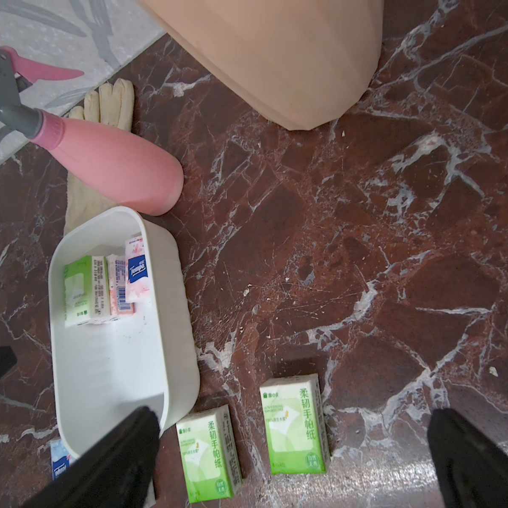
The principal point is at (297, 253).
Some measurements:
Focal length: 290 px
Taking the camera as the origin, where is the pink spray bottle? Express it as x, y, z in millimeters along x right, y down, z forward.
(-182, -88, 322)

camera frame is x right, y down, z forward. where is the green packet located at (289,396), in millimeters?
(-3, 123, 268)

